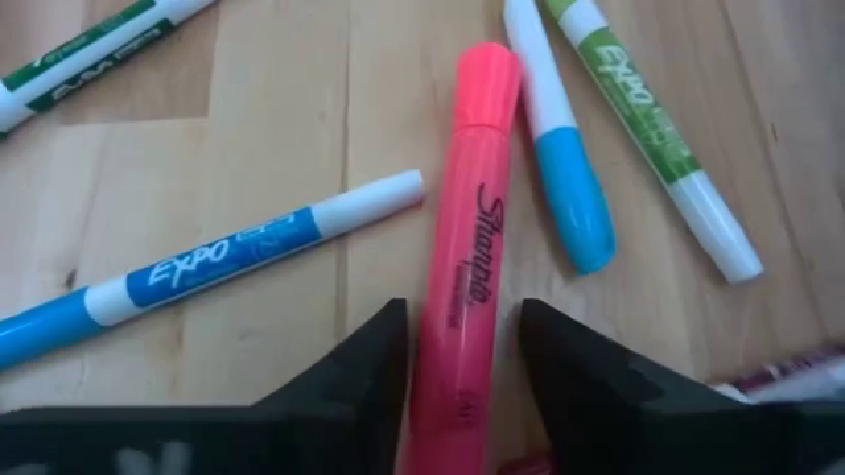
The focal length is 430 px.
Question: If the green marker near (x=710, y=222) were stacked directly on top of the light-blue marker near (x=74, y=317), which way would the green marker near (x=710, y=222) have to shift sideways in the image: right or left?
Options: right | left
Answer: left

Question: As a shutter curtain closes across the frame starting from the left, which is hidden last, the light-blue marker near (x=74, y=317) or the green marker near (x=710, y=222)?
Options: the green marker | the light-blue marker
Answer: the green marker

